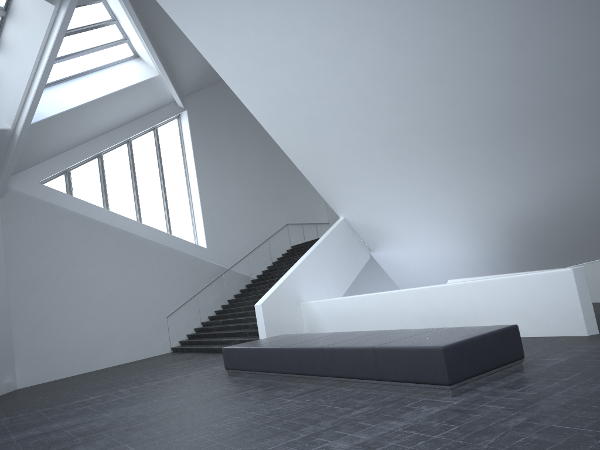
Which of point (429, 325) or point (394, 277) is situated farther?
point (394, 277)

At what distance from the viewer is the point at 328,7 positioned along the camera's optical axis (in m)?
9.72

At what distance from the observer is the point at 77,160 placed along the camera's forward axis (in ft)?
57.3

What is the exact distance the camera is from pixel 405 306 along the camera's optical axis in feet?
37.6

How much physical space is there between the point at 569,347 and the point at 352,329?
6152 mm

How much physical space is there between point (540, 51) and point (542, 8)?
0.80 meters

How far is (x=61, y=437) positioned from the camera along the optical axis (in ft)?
23.5

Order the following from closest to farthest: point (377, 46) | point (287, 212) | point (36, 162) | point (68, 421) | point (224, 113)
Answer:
1. point (68, 421)
2. point (377, 46)
3. point (36, 162)
4. point (224, 113)
5. point (287, 212)

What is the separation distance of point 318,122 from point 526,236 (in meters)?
6.02

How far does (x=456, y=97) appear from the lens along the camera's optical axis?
10.0 m

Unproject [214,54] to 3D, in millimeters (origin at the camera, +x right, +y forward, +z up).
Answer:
(-2214, 13400, 4389)

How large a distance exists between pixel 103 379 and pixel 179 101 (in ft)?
37.8

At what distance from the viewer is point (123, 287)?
58.5 ft

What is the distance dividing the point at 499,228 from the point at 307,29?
23.1 ft

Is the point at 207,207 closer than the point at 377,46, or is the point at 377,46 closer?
the point at 377,46

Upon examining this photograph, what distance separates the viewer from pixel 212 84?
23.1 meters

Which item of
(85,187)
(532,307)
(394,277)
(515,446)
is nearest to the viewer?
(515,446)

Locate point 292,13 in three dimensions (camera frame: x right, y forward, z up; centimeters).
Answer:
(-15, 1039, 423)

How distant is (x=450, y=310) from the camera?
10.4 meters

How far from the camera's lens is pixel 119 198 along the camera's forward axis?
19111 mm

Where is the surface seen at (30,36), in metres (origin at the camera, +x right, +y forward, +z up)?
(-6.54, 12.60, 4.58)

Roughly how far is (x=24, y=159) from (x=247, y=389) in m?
11.3

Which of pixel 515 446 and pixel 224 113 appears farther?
pixel 224 113
